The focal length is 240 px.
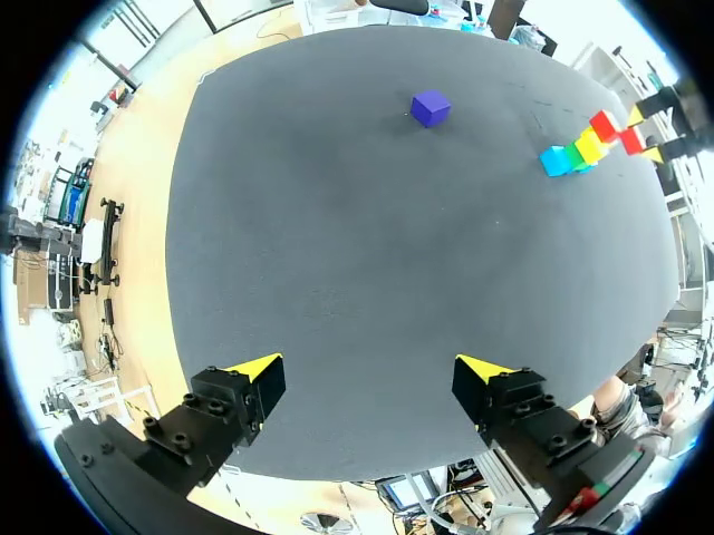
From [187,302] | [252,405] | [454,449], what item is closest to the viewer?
[252,405]

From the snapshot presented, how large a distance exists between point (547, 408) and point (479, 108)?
0.325 meters

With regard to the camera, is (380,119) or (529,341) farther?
(380,119)

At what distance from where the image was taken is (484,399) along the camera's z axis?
7.2 cm

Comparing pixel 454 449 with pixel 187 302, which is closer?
pixel 454 449

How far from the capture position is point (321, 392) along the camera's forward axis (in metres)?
0.210

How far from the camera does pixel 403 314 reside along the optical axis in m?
0.213

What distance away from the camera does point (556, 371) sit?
0.199 metres

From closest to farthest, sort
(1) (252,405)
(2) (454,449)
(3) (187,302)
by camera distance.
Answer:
(1) (252,405) → (2) (454,449) → (3) (187,302)

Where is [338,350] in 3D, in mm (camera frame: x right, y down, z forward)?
(-28, 74, 213)

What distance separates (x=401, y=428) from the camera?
205mm

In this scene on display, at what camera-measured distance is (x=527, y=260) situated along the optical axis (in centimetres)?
21.1

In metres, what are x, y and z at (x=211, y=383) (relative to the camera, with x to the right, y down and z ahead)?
(-0.054, 0.039, 0.062)

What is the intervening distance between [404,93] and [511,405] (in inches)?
12.60

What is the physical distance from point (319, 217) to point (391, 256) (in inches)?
3.10

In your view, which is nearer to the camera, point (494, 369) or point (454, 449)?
point (494, 369)

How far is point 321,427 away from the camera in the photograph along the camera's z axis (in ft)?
0.682

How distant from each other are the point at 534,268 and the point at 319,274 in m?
0.228

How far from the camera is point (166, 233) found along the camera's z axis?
22.9 centimetres

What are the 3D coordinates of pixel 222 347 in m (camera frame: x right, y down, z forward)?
(-0.162, 0.083, 0.217)

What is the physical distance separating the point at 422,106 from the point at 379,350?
25.4 centimetres

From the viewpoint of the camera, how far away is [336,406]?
0.209m

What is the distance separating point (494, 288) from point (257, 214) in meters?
0.257
